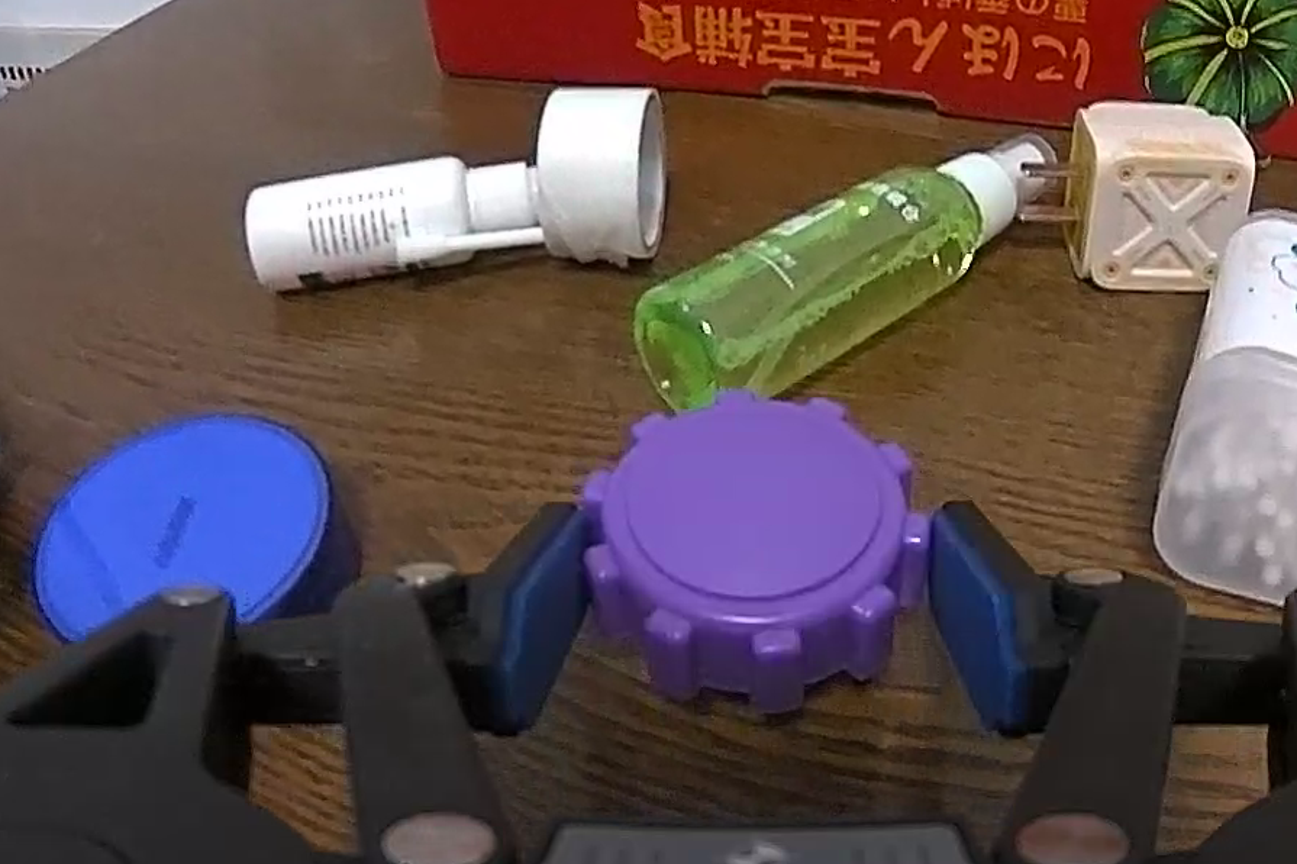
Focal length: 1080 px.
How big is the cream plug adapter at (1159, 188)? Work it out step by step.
True size ≈ 4.9 cm
Opposite edges: (1153, 292), (1165, 105)
Size in pixels = √((1165 - 1153)² + (292 - 105)²) = 187 px
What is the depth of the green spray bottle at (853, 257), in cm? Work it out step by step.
True size ≈ 3.3 cm
Opposite edges: (825, 200), (889, 327)
Size in pixels = √((889 - 825)² + (327 - 200)²) = 142 px
Distance = focal length × true size / size in pixels = 1080 × 3.3 / 142 = 25.1 cm
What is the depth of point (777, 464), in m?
0.150
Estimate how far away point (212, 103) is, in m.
0.400
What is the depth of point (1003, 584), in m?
0.110
